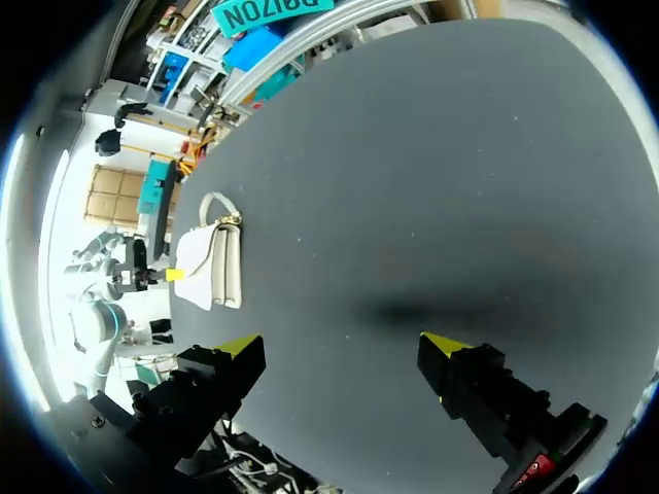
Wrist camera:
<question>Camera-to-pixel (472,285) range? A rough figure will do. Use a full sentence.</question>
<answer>Pixel (472,285) lies at roughly 148 mm from the camera.</answer>
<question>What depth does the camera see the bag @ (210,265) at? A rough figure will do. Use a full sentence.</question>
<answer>Measured from the camera, the bag @ (210,265) is 280 mm away.</answer>
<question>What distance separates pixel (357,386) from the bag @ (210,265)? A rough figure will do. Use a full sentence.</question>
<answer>A string stretched from pixel (357,386) to the bag @ (210,265) would measure 257 mm.</answer>
